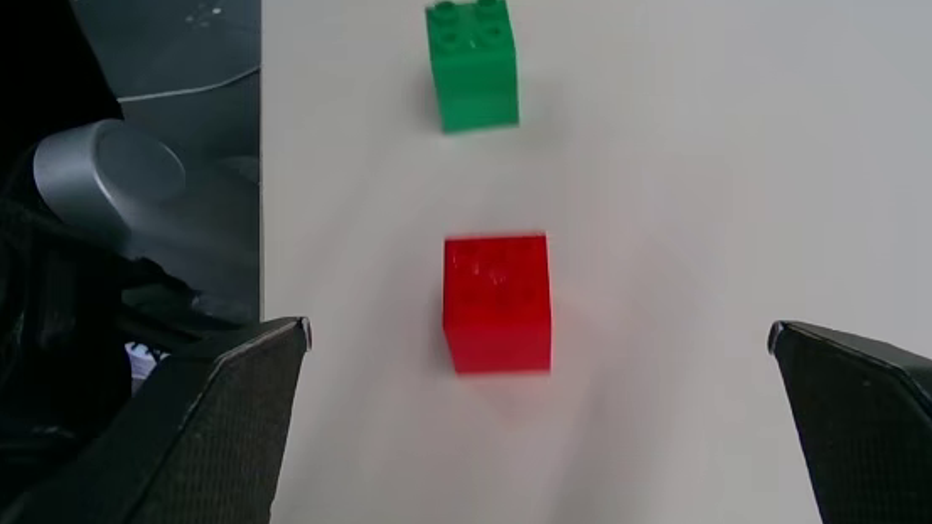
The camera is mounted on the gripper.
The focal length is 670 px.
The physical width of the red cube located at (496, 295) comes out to 3.0cm.
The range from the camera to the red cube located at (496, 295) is 18.8cm.
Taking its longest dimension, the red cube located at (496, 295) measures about 4.3cm.
